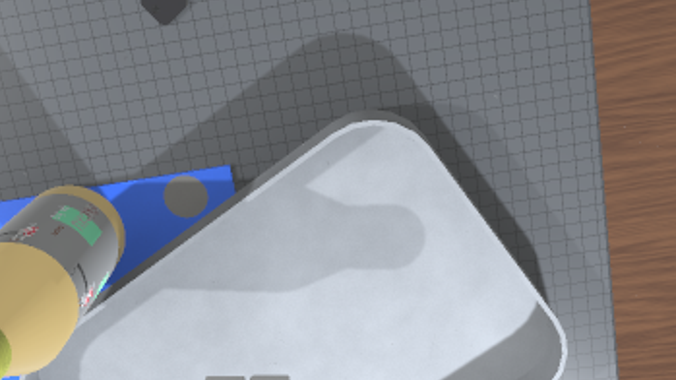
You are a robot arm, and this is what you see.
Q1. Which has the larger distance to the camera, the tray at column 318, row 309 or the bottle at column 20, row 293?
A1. The tray.

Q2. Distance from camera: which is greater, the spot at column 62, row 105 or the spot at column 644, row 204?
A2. The spot at column 644, row 204.

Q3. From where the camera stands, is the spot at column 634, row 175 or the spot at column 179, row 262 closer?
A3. The spot at column 179, row 262.

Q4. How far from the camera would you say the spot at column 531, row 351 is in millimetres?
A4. About 451 mm.

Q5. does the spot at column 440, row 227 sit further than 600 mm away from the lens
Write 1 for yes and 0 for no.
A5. 0

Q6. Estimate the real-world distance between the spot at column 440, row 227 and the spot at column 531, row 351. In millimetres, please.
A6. About 89 mm.

